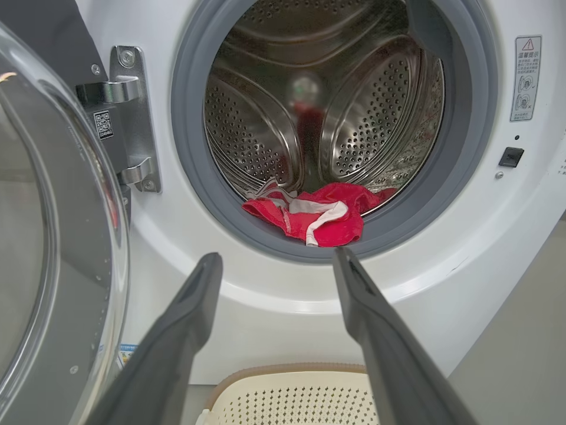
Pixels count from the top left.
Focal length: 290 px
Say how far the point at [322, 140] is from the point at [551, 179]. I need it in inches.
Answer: My estimate is 15.2 in.
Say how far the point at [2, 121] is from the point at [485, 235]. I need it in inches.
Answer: My estimate is 17.3 in.
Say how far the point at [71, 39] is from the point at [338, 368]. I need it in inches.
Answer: My estimate is 18.2 in.
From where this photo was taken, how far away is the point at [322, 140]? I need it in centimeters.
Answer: 60.6 cm, roughly.
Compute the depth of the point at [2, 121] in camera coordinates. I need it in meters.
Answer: Its depth is about 0.139 m.
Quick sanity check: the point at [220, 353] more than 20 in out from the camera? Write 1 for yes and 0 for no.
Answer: 0
